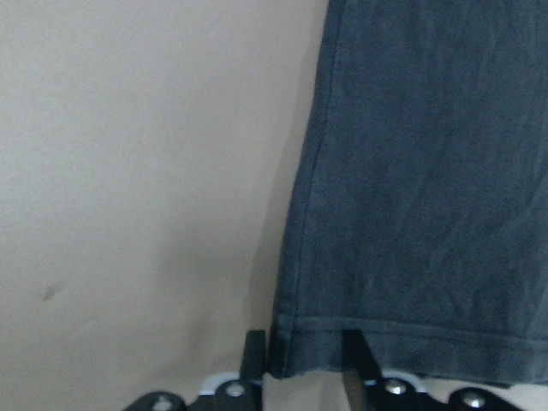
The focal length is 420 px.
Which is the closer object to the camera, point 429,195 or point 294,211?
point 294,211

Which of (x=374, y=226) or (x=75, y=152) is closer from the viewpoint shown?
(x=75, y=152)

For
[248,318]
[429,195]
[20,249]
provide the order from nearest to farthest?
[20,249] < [248,318] < [429,195]

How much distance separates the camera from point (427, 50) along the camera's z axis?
0.730 ft

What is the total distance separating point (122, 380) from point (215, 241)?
67 mm

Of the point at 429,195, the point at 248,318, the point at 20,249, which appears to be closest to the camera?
the point at 20,249

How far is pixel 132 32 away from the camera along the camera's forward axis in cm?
17.6

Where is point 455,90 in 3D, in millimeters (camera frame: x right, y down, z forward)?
(79, -63, 228)

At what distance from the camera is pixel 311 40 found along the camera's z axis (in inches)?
8.09

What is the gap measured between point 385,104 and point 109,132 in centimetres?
12.9

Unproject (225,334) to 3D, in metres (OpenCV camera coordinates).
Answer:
(-0.038, 0.057, 0.184)

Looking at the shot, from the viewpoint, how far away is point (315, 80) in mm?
206

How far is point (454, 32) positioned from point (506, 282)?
0.454 ft

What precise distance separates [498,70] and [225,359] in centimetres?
21.1

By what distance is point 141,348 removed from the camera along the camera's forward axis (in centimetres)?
17.2

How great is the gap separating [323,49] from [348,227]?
0.088 m

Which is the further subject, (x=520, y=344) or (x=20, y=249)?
(x=520, y=344)

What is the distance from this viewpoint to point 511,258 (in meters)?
0.225

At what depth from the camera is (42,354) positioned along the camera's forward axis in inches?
6.30

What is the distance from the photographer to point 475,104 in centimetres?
23.2

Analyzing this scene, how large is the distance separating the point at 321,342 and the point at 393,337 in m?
0.038

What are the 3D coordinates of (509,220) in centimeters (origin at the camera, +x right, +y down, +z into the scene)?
(10.8, 0.8, 22.9)

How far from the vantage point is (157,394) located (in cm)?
10.9
